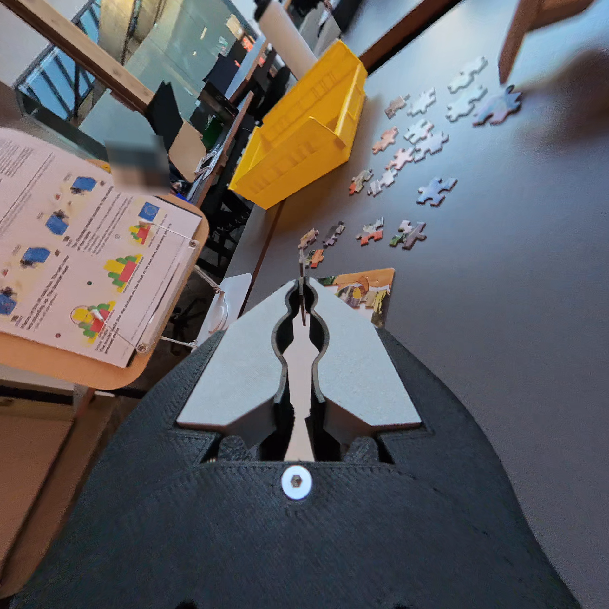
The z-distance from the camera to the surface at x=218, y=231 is 2.68 meters.
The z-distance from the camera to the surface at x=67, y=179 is 0.40 meters.
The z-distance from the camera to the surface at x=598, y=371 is 0.15 meters.
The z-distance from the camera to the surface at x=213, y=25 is 4.54 meters.
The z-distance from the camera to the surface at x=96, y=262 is 0.40 meters.
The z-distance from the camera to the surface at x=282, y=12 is 0.65 meters.
